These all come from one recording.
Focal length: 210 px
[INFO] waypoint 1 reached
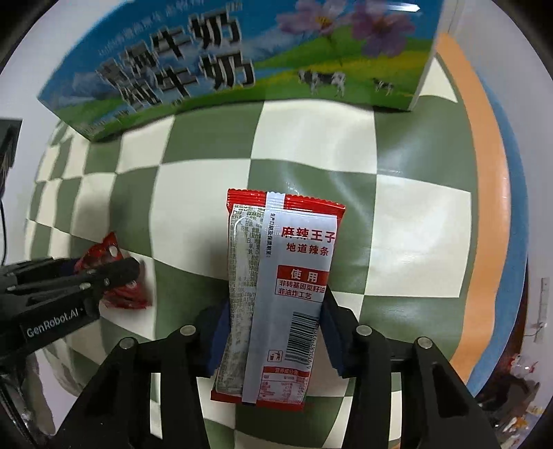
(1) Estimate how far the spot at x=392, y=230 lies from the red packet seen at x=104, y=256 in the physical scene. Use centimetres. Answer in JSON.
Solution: {"value_cm": 19.3}
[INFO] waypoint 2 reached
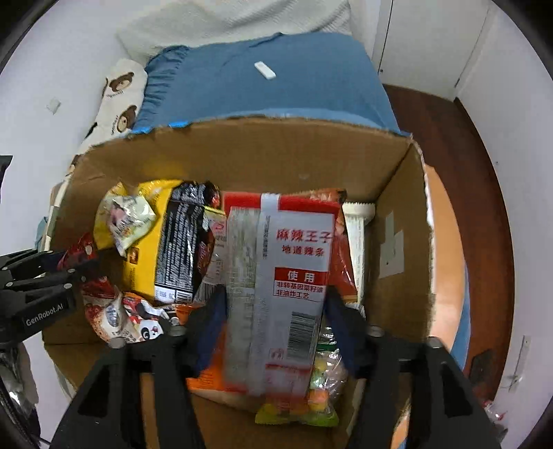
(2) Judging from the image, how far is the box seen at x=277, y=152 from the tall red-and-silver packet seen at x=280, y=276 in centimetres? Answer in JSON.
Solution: {"value_cm": 9.0}
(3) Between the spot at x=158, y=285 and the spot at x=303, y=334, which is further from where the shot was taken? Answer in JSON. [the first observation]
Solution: {"value": "spot at x=158, y=285"}
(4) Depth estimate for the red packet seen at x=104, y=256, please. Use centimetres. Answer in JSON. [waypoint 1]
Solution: {"value_cm": 11.9}
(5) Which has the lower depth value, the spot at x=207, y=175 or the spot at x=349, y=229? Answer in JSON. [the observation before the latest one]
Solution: {"value": "spot at x=349, y=229"}
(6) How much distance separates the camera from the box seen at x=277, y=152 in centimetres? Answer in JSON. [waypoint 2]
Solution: {"value_cm": 15.1}
